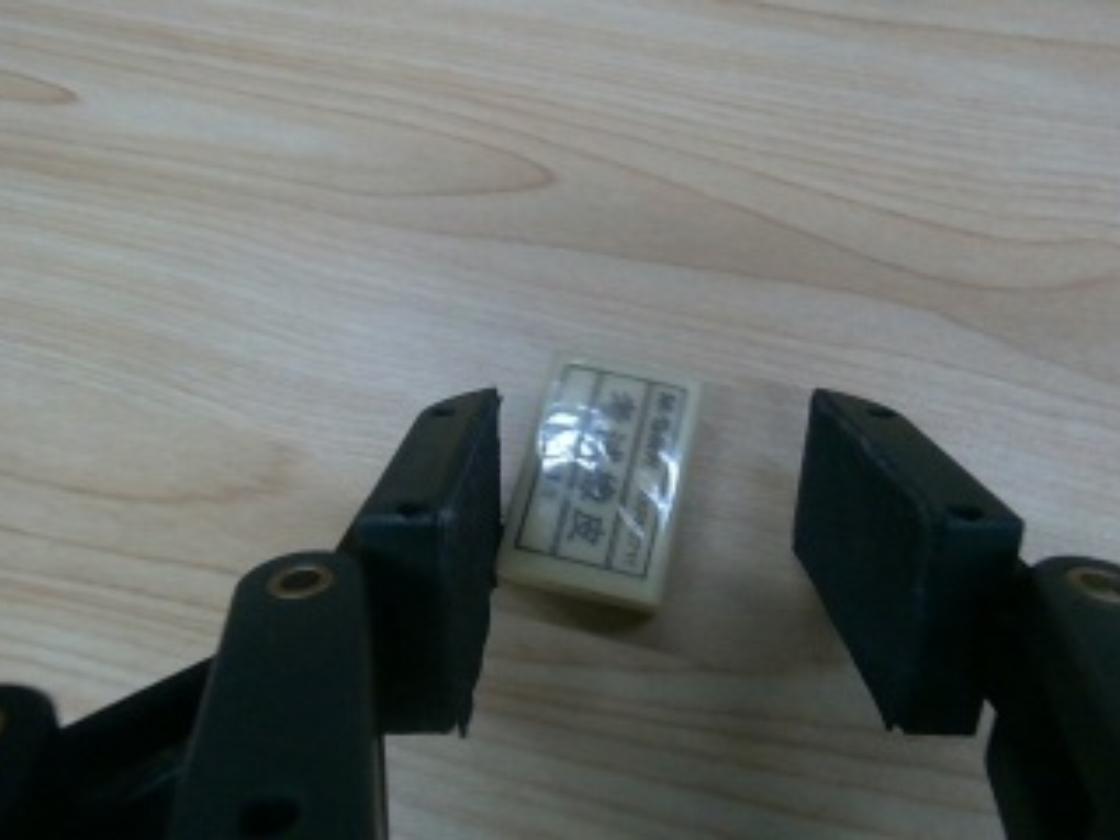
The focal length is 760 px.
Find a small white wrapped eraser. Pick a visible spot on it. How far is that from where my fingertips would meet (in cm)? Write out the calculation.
Where the fingertips would meet: pixel (636, 463), depth ≈ 11.2 cm
Small white wrapped eraser: pixel (600, 481), depth ≈ 10.2 cm
Forward = object depth - fingertip depth = 10.2 - 11.2 = -1.0 cm
Right of the fingertips ≈ -0.6 cm
Down from the fingertips ≈ 0.2 cm
Distance = √(forward² + right² + down²) = √((-1.0)² + (-0.6)² + 0.2²) = 1.2 cm
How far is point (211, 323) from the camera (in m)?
0.13
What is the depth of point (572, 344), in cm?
12.4
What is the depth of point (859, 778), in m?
0.10
